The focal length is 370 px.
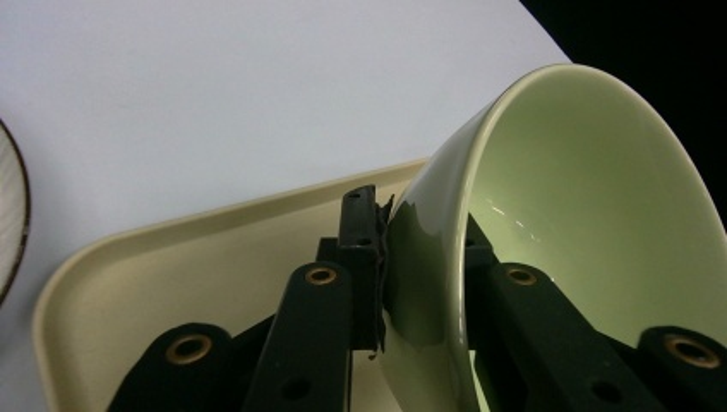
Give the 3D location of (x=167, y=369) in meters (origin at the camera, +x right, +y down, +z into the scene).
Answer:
(-0.029, 0.024, 0.055)

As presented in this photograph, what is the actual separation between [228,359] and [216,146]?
174 mm

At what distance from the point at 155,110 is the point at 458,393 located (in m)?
0.212

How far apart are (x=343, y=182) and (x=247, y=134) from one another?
0.065 metres

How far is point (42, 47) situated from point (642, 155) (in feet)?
0.966

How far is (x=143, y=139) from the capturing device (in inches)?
7.68

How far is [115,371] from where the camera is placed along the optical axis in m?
0.141

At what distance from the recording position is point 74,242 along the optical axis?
158mm

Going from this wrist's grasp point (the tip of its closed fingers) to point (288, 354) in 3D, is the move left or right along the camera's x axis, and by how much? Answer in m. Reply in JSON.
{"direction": "left", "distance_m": 0.020}

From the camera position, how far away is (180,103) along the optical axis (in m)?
0.216

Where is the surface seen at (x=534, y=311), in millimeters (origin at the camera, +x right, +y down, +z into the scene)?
(29, 18, 63)

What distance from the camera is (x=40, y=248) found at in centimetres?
15.2

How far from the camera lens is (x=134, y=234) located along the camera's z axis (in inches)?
6.21

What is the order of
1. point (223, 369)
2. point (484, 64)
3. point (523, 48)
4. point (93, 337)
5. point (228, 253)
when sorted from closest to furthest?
point (223, 369) < point (93, 337) < point (228, 253) < point (484, 64) < point (523, 48)

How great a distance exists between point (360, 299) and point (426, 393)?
0.080ft

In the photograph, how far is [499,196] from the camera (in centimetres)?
17.6

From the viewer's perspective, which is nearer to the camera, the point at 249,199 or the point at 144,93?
the point at 249,199

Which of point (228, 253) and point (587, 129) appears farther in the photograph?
point (228, 253)

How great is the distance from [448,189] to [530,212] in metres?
0.114

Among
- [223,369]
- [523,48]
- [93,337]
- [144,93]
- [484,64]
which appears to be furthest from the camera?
[523,48]

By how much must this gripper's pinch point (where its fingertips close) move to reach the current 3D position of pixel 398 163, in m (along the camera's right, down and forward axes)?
(0.015, -0.038, 0.152)

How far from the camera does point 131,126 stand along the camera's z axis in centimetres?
19.6

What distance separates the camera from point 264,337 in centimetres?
7.1

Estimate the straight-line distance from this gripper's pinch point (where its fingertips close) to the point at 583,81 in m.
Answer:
0.079

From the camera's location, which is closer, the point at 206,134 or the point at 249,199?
the point at 249,199

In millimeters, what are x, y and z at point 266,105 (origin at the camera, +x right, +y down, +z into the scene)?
(-63, -66, 242)

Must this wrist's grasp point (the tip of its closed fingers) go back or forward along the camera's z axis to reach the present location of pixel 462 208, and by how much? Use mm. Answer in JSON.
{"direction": "back", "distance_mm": 37}
